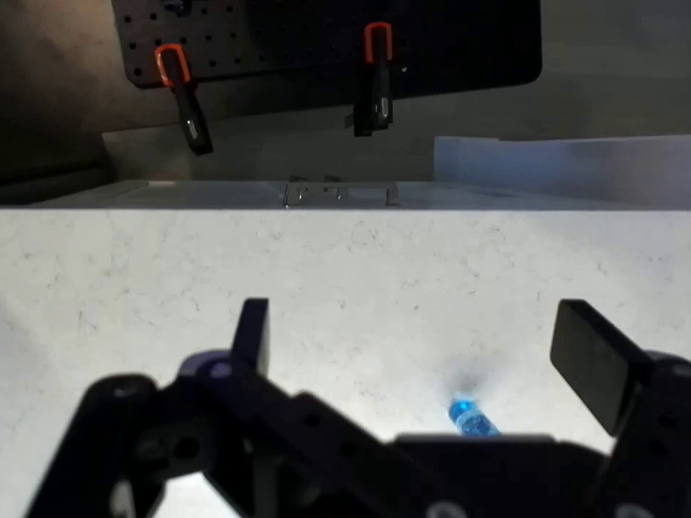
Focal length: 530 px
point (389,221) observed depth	20.4 in.
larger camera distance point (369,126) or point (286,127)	Point (286,127).
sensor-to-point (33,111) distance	20.9 in.
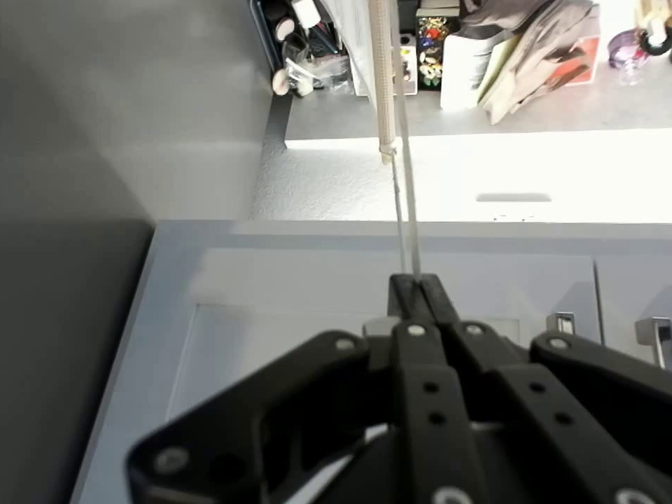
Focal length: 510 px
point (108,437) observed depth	16.8 in.
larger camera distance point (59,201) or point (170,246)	Point (170,246).
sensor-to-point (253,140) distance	33.8 in.
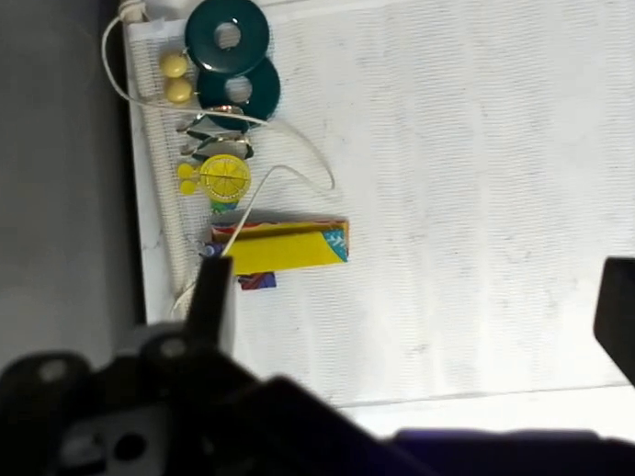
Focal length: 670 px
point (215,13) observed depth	17.3 in.
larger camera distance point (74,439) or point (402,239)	Point (402,239).
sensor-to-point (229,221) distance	19.1 in.
